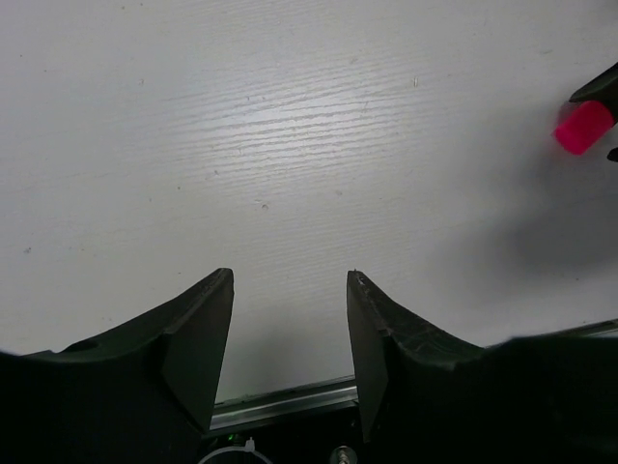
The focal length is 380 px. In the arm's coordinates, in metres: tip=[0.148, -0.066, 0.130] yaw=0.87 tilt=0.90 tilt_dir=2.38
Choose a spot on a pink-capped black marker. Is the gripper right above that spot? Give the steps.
Pink-capped black marker: pixel (589, 123)
Where the gripper would land: (281, 260)
Error right in the image ≈ 0.217 m
Error up in the image ≈ 0.098 m
Image right, in the arm's axes = (cos(yaw), sin(yaw)) = (cos(0.87), sin(0.87)) = (0.645, 0.764)
Image up, in the arm's axes = (-sin(yaw), cos(yaw)) = (-0.764, 0.645)
Move = error right × image right + error up × image up = 0.217 × (0.645, 0.764) + 0.098 × (-0.764, 0.645) = (0.065, 0.229) m
Goal = tip + move = (0.148, -0.066) + (0.065, 0.229) = (0.213, 0.163) m
Length of the move = √(0.065² + 0.229²) = 0.238 m
Lined up (within 0.02 m)? 0.238 ≥ 0.02, so no
